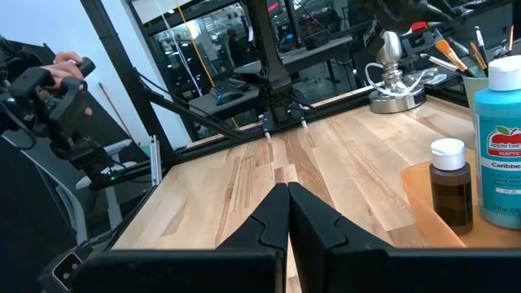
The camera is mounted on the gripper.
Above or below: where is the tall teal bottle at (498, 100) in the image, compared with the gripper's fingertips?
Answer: above
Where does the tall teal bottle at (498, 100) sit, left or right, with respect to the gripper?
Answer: right
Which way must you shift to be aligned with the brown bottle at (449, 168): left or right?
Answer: right
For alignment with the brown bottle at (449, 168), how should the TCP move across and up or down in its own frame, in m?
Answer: right: 0.162 m and down: 0.050 m
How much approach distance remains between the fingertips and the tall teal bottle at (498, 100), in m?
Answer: approx. 0.122 m
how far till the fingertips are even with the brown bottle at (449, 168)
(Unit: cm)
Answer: approx. 12.8 cm
